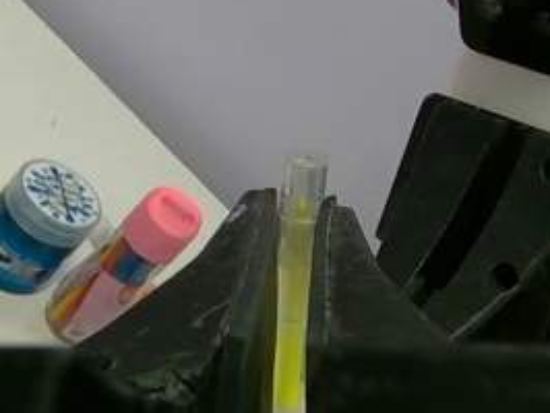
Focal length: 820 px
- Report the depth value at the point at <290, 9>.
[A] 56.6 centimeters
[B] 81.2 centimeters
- [B]
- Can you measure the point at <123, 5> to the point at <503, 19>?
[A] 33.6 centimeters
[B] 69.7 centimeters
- [B]
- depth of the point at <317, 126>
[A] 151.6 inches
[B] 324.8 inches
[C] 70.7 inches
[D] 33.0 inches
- [D]
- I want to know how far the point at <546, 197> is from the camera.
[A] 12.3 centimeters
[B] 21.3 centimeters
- [B]
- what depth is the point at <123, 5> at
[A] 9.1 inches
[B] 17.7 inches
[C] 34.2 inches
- [C]
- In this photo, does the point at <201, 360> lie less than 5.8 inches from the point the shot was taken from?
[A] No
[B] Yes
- [B]
